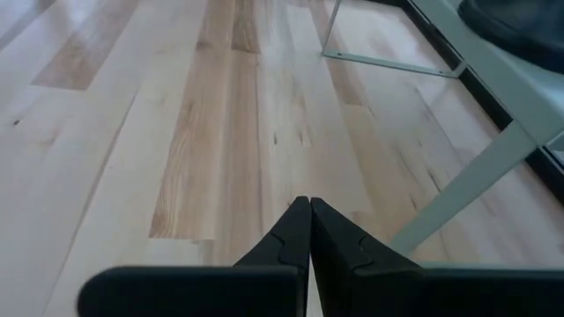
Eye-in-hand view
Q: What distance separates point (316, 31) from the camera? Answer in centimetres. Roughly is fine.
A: 46 cm
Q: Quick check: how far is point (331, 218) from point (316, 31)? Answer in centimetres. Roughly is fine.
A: 44 cm
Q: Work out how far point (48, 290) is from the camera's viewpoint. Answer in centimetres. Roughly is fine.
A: 16 cm
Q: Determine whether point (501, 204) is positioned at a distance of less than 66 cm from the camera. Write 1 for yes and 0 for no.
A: 1
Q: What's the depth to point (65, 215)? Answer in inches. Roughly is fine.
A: 7 in
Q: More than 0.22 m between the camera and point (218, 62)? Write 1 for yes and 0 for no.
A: 1
